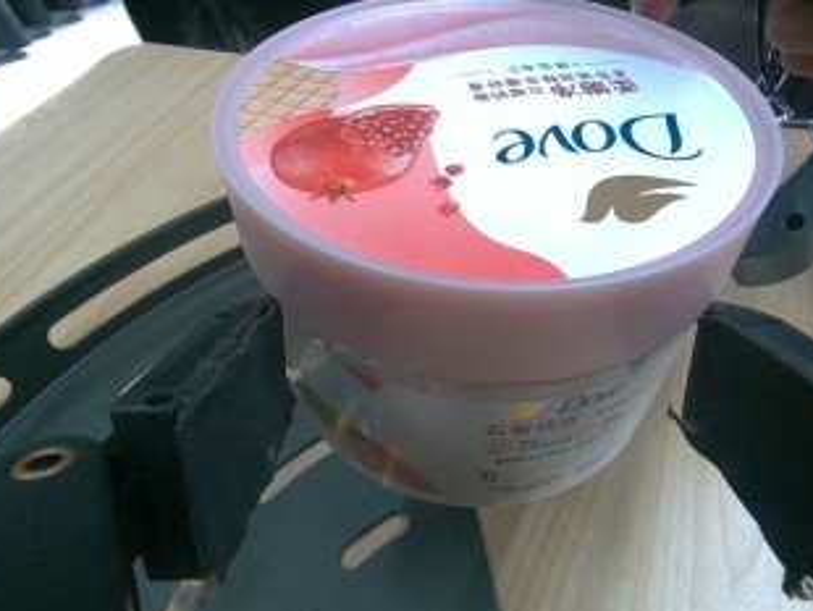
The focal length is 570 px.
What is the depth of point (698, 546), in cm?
17.8
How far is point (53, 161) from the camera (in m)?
0.352
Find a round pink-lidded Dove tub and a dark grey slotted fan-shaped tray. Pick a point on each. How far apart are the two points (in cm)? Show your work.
Round pink-lidded Dove tub: at (502, 161), depth ≈ 8.0 cm
Dark grey slotted fan-shaped tray: at (413, 583), depth ≈ 17.8 cm
Offset across the image ≈ 10.7 cm
Depth offset = 17.8 − 8.0 = 9.8 cm
Straight-line distance = √(offset across the image² + depth offset²) = √(10.7² + 9.8²) = 14.5 cm
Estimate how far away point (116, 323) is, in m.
0.249
